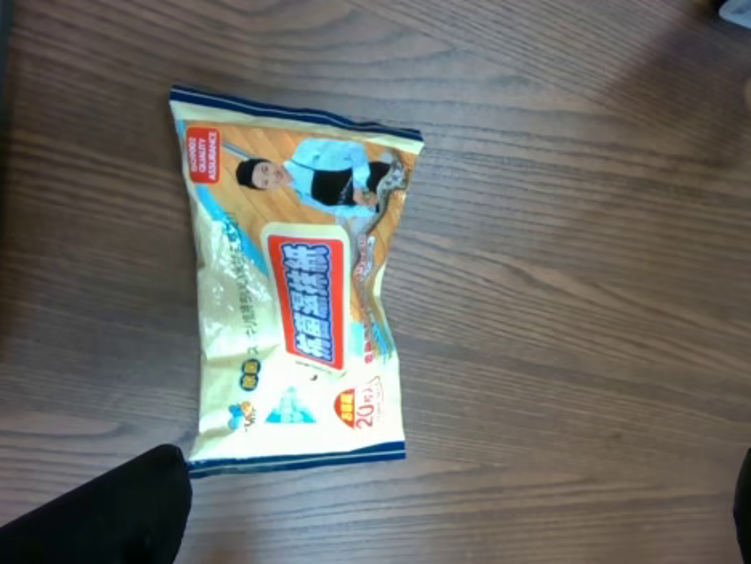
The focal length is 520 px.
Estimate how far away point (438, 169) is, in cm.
34.6
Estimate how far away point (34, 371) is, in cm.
30.4
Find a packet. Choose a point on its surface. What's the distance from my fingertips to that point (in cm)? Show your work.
Where the fingertips would meet: pixel (447, 475), depth ≈ 9.5 cm
Packet: pixel (296, 174), depth ≈ 27.9 cm
Forward = object depth - fingertip depth = 27.9 - 9.5 = 18.4 cm
Right of the fingertips ≈ -8.3 cm
Down from the fingertips ≈ -9.6 cm
Distance = √(forward² + right² + down²) = √(18.4² + (-8.3)² + (-9.6)²) = 22.4 cm
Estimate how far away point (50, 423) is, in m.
0.313
